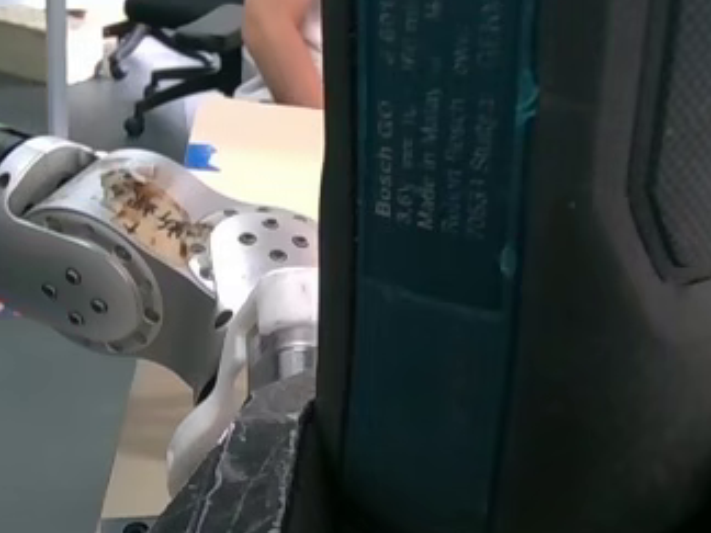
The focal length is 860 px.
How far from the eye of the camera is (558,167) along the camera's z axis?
58mm

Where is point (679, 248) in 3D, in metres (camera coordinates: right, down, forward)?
(0.023, -0.001, 0.060)

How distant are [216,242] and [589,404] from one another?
0.757 feet

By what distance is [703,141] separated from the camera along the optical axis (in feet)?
0.19

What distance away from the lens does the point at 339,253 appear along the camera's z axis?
2.72 inches

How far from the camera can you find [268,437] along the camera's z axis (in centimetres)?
7.7

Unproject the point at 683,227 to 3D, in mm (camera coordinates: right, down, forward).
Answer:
(24, -3, 60)

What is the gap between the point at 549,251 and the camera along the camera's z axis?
0.194ft

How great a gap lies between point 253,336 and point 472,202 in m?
0.18

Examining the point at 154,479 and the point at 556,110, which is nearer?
the point at 556,110

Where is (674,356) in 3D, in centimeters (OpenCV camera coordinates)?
(2.4, 0.7, 6.3)

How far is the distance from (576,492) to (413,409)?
0.01 m

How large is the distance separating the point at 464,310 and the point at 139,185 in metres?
0.24

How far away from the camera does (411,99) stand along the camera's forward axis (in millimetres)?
62

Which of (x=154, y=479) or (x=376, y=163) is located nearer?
(x=376, y=163)

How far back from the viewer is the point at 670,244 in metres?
0.06

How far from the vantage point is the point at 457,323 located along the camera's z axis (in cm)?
6.3

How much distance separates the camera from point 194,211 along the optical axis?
11.57 inches

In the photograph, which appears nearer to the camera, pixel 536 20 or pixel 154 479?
pixel 536 20
